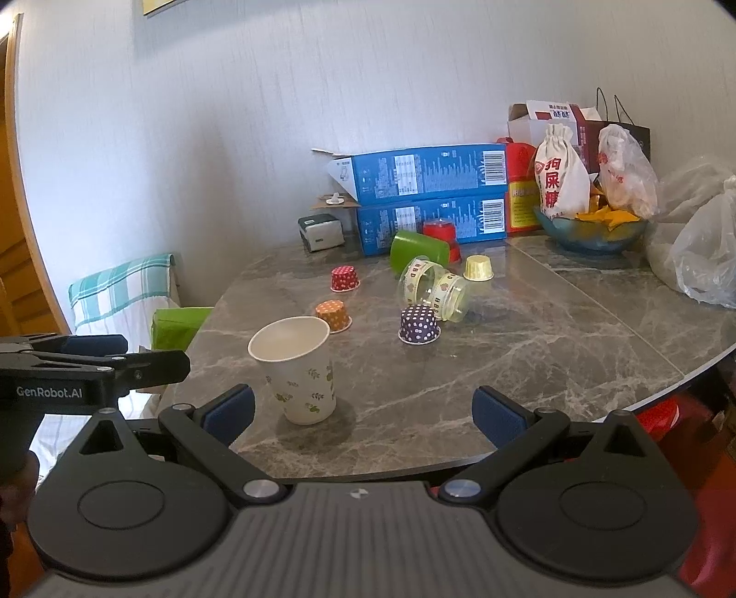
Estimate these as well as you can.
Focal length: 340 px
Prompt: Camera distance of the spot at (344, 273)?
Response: 21.5 inches

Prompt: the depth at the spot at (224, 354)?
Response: 16.9 inches

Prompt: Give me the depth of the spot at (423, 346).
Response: 14.9 inches

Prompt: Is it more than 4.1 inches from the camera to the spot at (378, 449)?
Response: Yes

